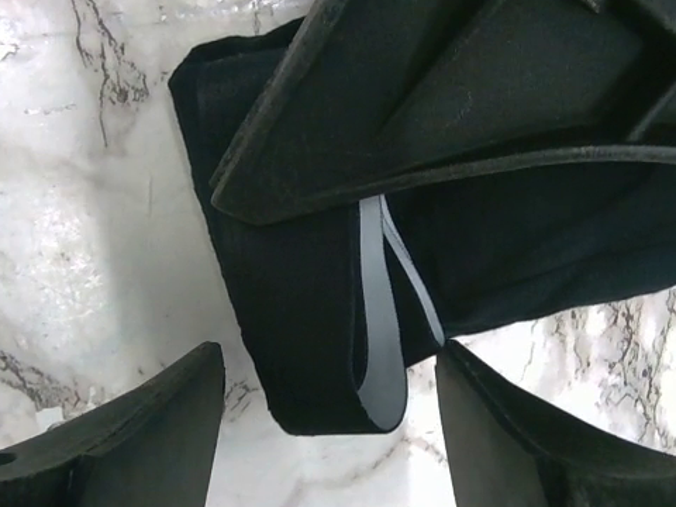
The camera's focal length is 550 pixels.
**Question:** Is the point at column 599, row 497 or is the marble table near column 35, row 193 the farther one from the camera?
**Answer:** The marble table near column 35, row 193 is further away.

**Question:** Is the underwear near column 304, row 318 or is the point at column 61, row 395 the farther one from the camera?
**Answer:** The point at column 61, row 395 is further away.

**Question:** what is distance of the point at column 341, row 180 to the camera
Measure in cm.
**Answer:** The point at column 341, row 180 sits about 11.9 cm away.

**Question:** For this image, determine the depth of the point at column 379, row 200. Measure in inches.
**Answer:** 5.2 in.

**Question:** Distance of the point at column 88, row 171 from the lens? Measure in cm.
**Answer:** 13.7 cm, roughly.

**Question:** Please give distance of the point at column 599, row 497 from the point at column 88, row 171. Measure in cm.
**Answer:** Around 13.0 cm, point to point.

